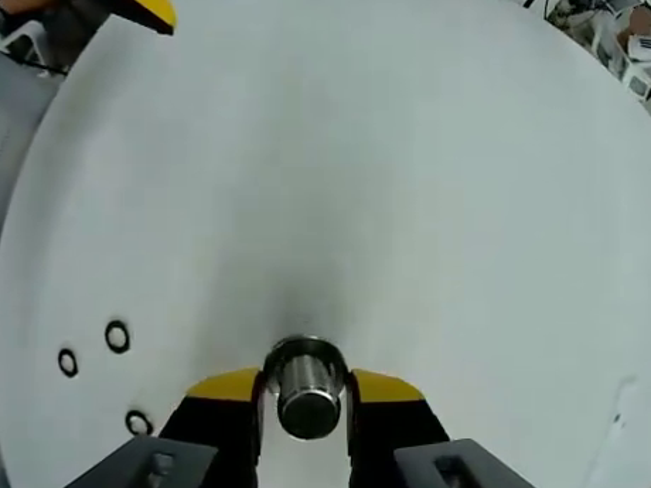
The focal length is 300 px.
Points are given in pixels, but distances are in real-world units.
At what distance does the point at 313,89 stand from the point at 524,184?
155 millimetres

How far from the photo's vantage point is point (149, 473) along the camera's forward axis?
4.2cm

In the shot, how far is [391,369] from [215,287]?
99 millimetres

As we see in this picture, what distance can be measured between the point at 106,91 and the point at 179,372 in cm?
20.2

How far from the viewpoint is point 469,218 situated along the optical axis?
0.163m

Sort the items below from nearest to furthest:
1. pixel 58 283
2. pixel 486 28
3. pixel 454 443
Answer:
pixel 454 443 → pixel 58 283 → pixel 486 28

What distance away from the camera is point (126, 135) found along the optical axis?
0.497 feet

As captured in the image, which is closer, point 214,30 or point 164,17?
point 164,17

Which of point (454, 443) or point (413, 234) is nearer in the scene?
point (454, 443)

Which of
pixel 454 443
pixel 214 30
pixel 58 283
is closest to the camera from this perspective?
pixel 454 443

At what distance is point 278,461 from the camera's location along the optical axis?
128 mm

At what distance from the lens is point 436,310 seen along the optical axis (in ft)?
0.495

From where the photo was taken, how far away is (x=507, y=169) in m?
0.173

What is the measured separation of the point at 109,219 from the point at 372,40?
0.707ft

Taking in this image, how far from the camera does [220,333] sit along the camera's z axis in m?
0.138

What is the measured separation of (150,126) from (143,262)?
86mm

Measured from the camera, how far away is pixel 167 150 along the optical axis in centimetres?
15.2

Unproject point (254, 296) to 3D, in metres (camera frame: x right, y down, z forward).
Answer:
(-0.035, 0.026, 0.143)

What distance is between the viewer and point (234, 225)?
148mm

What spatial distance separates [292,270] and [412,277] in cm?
6.3

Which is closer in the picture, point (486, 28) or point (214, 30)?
point (214, 30)

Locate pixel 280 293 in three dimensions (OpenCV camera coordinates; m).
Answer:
(-0.022, 0.024, 0.144)

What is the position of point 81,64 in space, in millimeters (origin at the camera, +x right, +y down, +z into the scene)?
(-207, -159, 160)
